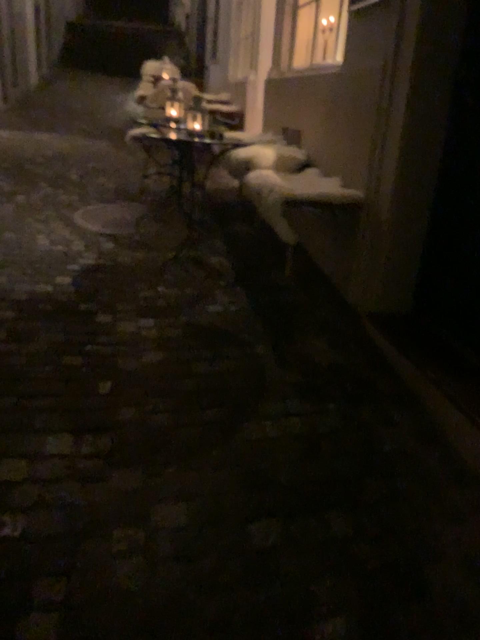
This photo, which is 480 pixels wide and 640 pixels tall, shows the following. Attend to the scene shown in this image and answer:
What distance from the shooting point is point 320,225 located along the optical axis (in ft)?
10.5

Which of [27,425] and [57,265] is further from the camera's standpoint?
[57,265]

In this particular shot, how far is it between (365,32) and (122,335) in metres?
1.83

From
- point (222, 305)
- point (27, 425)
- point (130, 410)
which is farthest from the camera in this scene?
point (222, 305)

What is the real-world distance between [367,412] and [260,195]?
55.4 inches

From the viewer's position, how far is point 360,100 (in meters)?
2.61

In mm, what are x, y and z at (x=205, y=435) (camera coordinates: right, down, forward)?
(-119, 427, 1882)

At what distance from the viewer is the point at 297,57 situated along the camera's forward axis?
4414 mm

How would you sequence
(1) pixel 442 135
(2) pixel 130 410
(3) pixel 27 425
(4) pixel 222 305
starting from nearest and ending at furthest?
(3) pixel 27 425 → (2) pixel 130 410 → (1) pixel 442 135 → (4) pixel 222 305

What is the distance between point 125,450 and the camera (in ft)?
5.89

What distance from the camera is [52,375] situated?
212cm

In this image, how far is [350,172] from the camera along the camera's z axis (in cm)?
278

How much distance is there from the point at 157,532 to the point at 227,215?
3000mm

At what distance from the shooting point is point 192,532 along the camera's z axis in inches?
59.4

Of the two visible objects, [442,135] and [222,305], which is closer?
[442,135]

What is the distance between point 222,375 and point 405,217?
108 cm

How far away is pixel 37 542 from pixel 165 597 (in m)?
0.38

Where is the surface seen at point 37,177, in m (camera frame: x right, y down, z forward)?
(-1.67, -1.12, 4.47)

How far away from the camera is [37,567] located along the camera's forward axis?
4.47 ft

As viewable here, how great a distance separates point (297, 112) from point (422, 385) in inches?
98.3

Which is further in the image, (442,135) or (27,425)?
(442,135)

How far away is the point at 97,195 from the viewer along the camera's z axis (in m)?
4.34

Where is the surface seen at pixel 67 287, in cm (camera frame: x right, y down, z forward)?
(-91, -14, 286)
